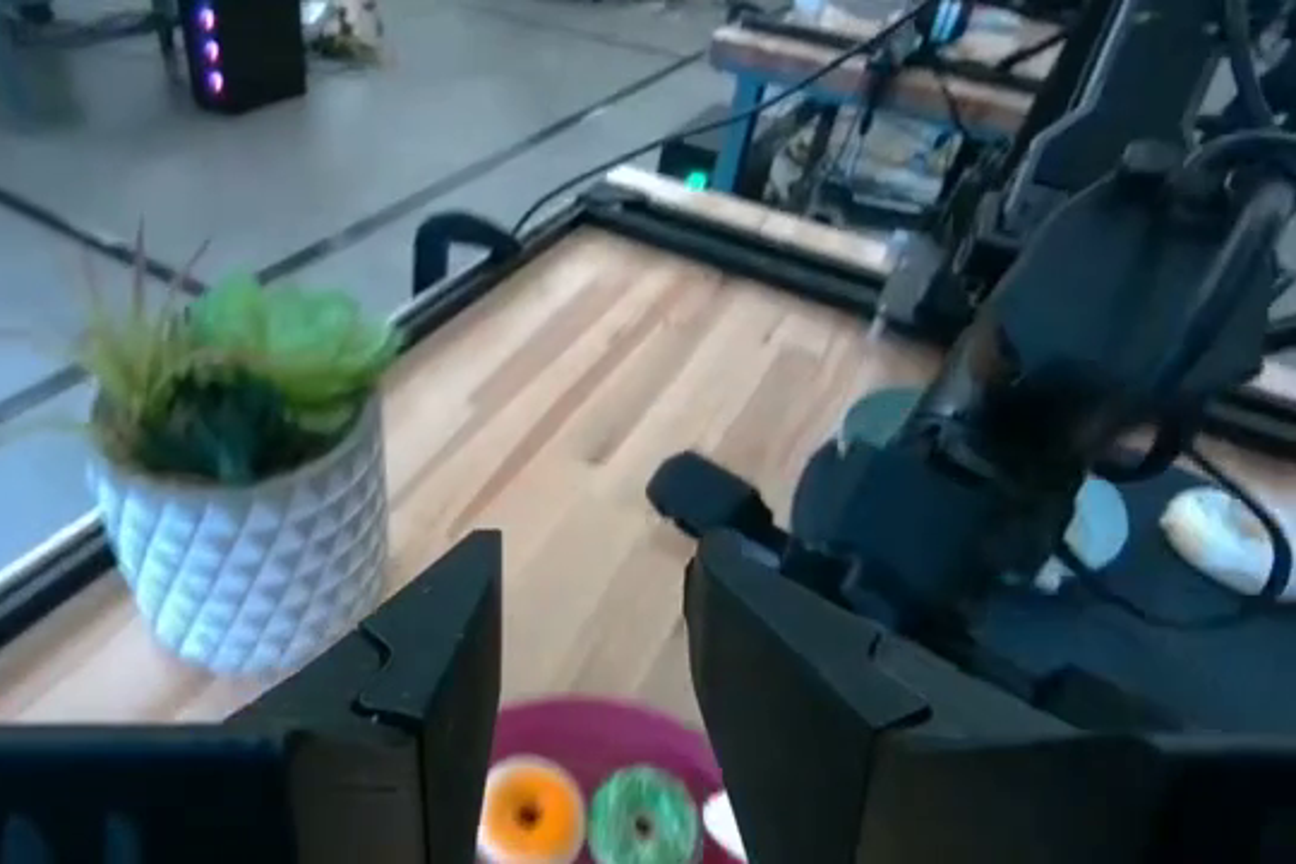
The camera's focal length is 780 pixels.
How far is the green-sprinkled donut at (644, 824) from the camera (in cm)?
33.9
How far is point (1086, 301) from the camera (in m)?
0.223
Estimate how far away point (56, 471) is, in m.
1.786
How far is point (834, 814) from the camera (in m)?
0.066
